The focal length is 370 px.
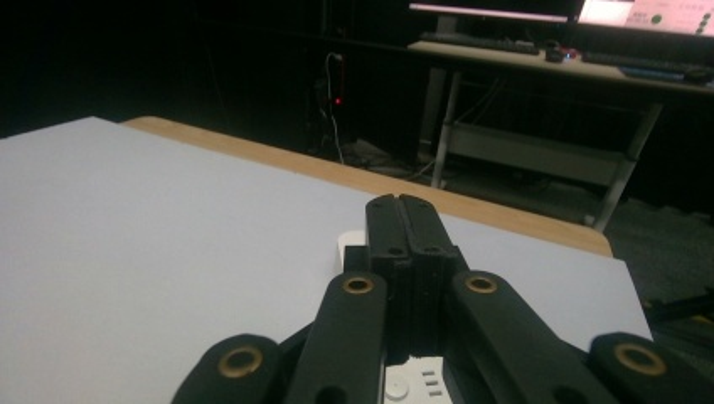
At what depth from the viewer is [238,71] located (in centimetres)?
166.1

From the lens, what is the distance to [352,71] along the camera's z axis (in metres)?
2.293

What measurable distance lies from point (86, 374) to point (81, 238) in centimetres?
16.8

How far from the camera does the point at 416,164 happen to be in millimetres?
2359

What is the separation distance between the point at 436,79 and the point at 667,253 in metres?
1.449

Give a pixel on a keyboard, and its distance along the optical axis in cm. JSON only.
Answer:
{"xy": [479, 41], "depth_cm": 145.2}

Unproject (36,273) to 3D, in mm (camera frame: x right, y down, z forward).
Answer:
(-267, 60, 303)

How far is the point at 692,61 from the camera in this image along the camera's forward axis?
142.6 centimetres

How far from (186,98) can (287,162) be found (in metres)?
1.093

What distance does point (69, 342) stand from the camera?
0.248 m

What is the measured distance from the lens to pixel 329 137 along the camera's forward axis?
2229 mm

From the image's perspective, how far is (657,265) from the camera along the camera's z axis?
1634 mm

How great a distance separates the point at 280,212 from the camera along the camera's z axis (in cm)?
41.7

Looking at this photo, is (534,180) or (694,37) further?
(534,180)

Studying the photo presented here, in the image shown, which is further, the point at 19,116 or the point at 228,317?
the point at 19,116

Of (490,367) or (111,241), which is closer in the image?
(490,367)

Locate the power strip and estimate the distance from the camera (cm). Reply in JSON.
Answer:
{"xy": [413, 381], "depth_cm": 21.2}

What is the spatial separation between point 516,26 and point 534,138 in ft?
1.735

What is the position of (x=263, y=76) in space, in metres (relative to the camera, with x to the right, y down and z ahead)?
(-0.429, -0.578, 1.686)
